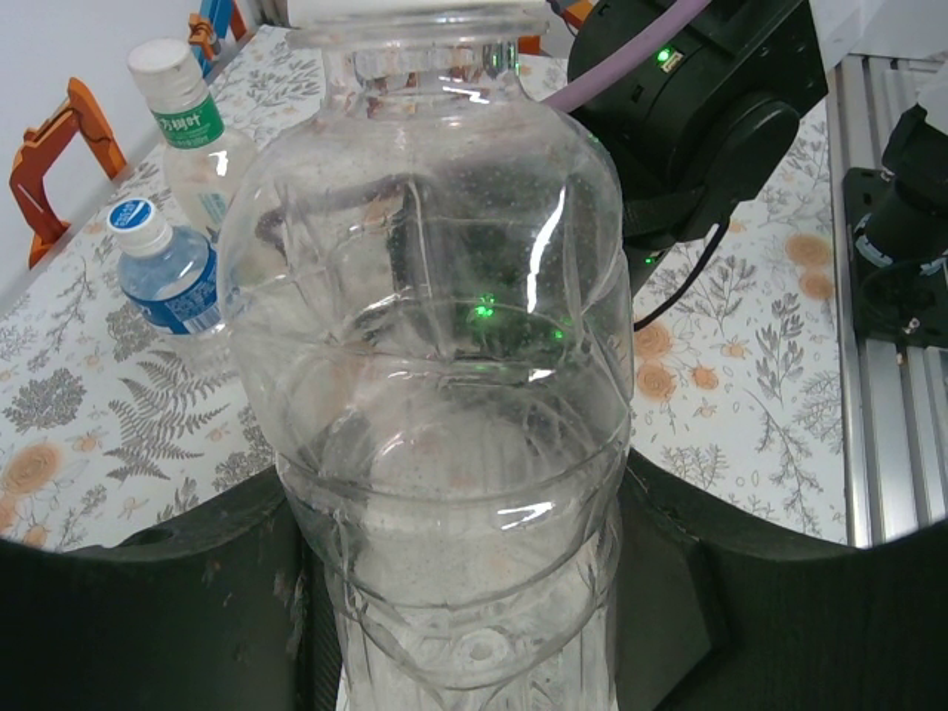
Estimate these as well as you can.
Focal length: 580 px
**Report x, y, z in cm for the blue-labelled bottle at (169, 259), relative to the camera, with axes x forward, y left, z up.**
(36.8, 19.1, 6.2)

